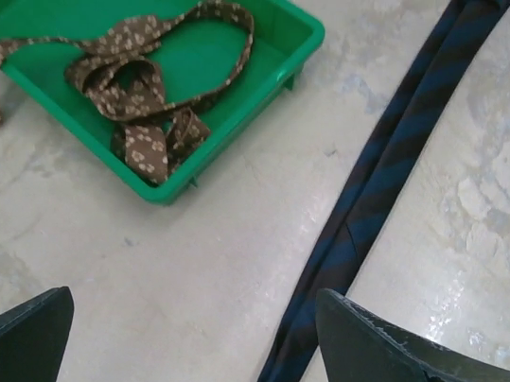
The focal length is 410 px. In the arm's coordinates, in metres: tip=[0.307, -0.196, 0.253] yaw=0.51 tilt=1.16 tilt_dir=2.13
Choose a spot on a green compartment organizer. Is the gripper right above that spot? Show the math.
Green compartment organizer: at (197, 54)
Spot straight below the gripper: (230, 337)
Error right in the picture ≈ -0.036 m
Error up in the picture ≈ 0.313 m
Picture right, in the arm's axes = (cos(yaw), sin(yaw)) = (cos(0.51), sin(0.51)) = (0.873, 0.488)
Picture up, in the arm's axes = (-sin(yaw), cos(yaw)) = (-0.488, 0.873)
Move = error right × picture right + error up × picture up = -0.036 × (0.873, 0.488) + 0.313 × (-0.488, 0.873) = (-0.184, 0.256) m
Target = tip + move = (0.307, -0.196) + (-0.184, 0.256) = (0.123, 0.060) m
Length of the move = √((-0.184)² + 0.256²) = 0.315 m
Lined up (within 0.02 m)? 0.315 ≥ 0.02, so no
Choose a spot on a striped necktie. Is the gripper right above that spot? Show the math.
Striped necktie: at (392, 150)
Spot straight below the gripper: (230, 337)
Error right in the picture ≈ 0.166 m
Error up in the picture ≈ 0.183 m
Picture right, in the arm's axes = (cos(yaw), sin(yaw)) = (cos(0.51), sin(0.51)) = (0.873, 0.488)
Picture up, in the arm's axes = (-sin(yaw), cos(yaw)) = (-0.488, 0.873)
Move = error right × picture right + error up × picture up = 0.166 × (0.873, 0.488) + 0.183 × (-0.488, 0.873) = (0.056, 0.241) m
Target = tip + move = (0.307, -0.196) + (0.056, 0.241) = (0.363, 0.045) m
Length of the move = √(0.056² + 0.241²) = 0.247 m
Lined up (within 0.02 m)? 0.247 ≥ 0.02, so no
